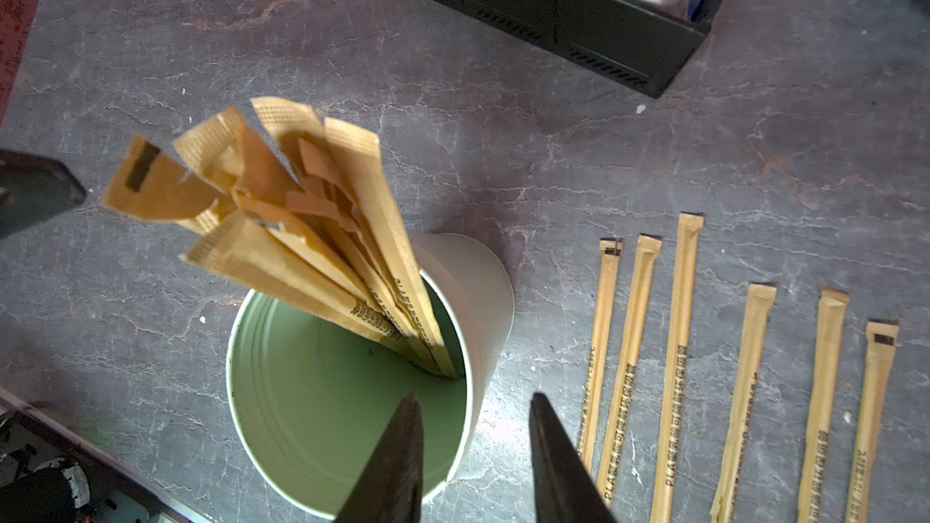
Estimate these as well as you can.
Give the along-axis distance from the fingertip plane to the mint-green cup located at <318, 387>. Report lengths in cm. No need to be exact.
Around 7 cm forward.

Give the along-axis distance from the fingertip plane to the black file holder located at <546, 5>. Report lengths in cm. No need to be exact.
Around 20 cm forward.

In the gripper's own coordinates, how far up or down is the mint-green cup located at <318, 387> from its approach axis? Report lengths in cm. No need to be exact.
For the arm to point straight at the mint-green cup located at <318, 387>, its up/down shift in the tool frame is 7 cm down.

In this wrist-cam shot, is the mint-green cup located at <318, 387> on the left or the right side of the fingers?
left

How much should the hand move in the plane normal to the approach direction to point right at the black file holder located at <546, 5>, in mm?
Move the gripper 42 mm right and 95 mm up.

